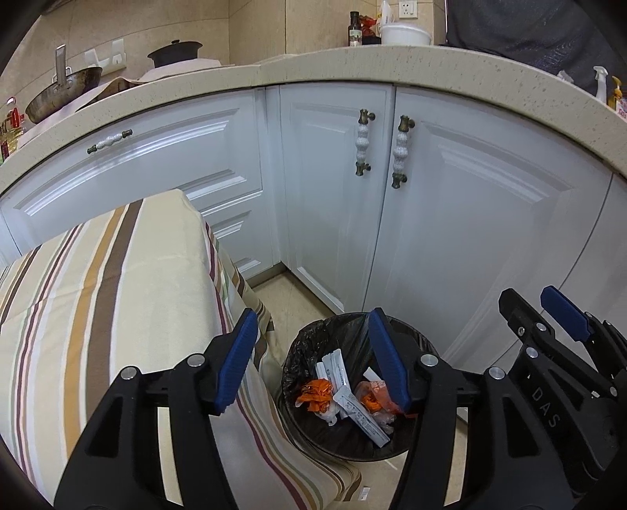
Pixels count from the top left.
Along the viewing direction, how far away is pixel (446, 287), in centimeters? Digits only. 38.0
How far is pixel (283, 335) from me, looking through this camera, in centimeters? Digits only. 79.6
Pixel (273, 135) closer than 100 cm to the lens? Yes
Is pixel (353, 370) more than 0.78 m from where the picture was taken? No
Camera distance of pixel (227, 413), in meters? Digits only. 0.119
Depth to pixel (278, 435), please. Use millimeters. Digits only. 201
